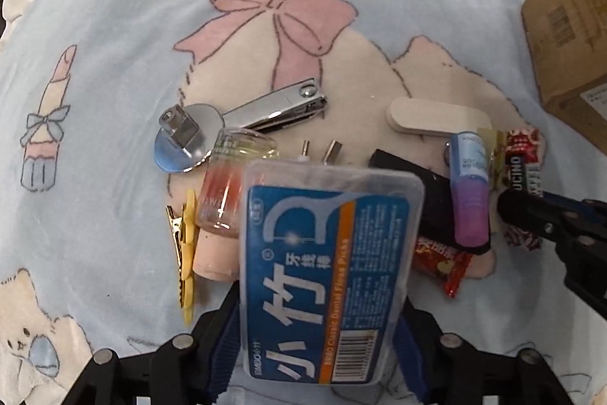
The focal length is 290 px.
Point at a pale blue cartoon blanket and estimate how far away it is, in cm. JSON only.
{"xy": [218, 5], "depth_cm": 12.9}
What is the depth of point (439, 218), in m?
0.122
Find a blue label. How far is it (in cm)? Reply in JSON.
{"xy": [322, 253], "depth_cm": 8.1}
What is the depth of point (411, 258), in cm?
8.5
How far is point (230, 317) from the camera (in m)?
0.089
